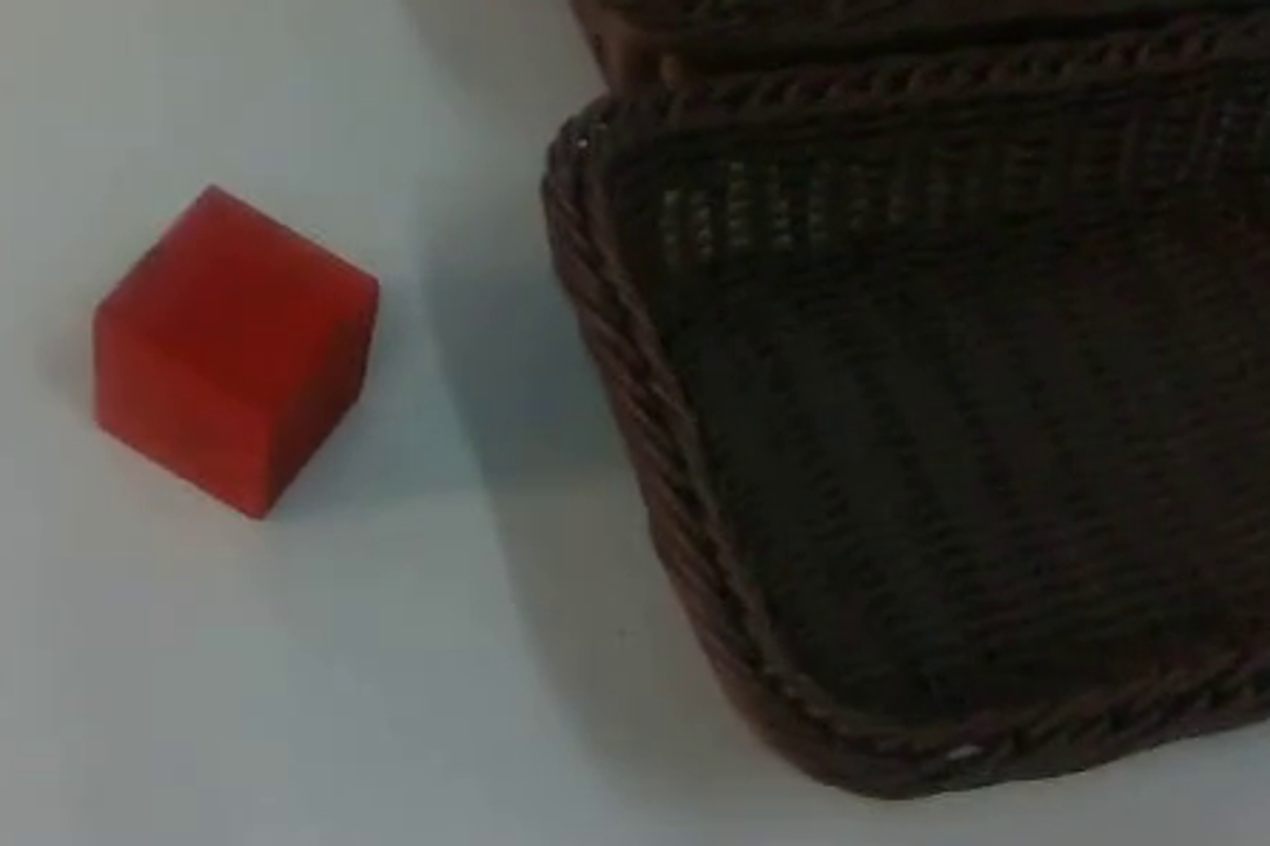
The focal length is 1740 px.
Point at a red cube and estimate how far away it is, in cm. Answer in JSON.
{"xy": [232, 348], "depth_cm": 40.1}
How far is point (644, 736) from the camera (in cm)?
42.3
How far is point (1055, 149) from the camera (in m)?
0.485
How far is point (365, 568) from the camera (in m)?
0.434
